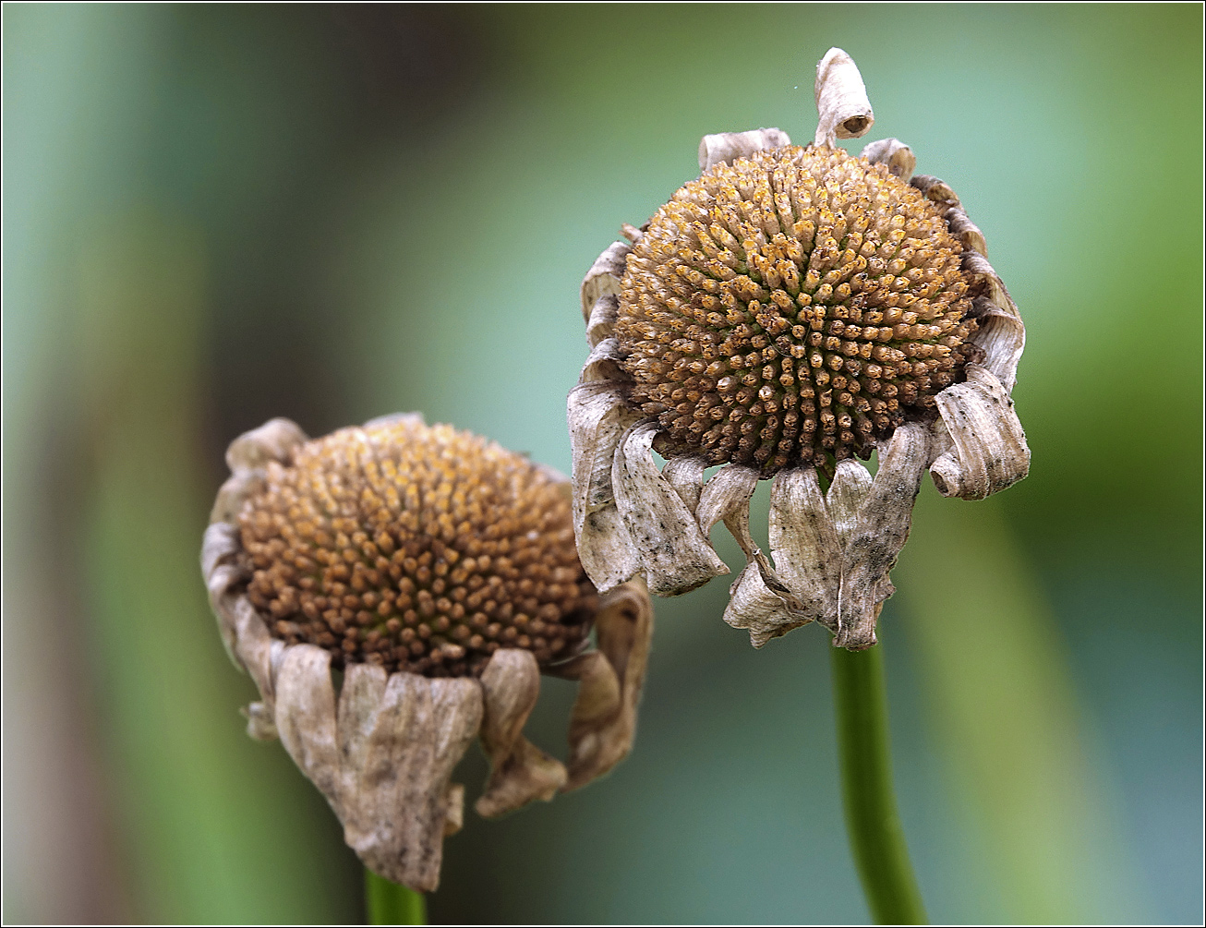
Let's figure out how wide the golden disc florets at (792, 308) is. Close to 0.021m.
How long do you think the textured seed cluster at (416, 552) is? I make the textured seed cluster at (416, 552) about 0.025m.
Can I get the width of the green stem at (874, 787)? Probably around 0.003m.
